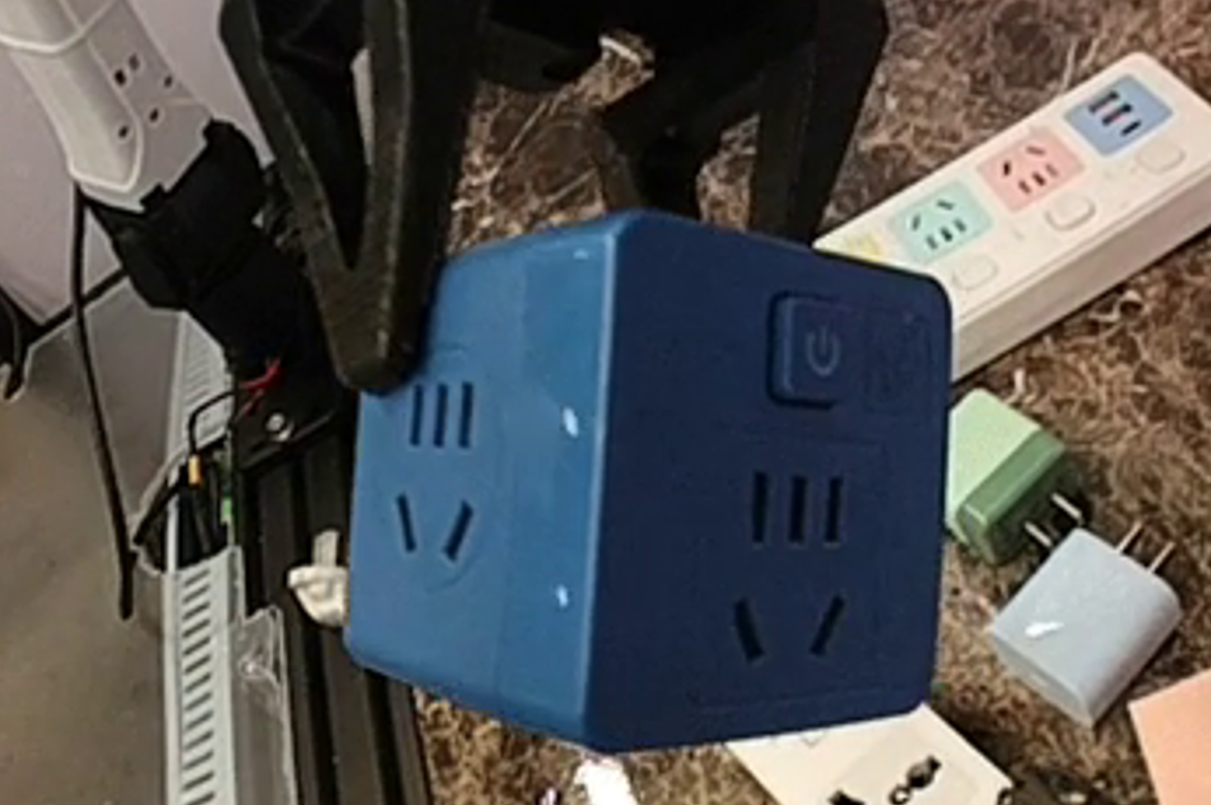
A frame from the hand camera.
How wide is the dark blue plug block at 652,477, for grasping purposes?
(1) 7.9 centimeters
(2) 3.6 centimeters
(1) 7.9 centimeters
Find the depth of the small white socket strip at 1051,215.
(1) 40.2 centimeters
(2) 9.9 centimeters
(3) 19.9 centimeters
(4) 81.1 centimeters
(1) 40.2 centimeters
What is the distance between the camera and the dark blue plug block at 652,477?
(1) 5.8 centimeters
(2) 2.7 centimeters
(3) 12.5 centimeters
(3) 12.5 centimeters
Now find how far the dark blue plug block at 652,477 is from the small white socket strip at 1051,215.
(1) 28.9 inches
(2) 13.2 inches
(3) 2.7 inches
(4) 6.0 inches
(2) 13.2 inches
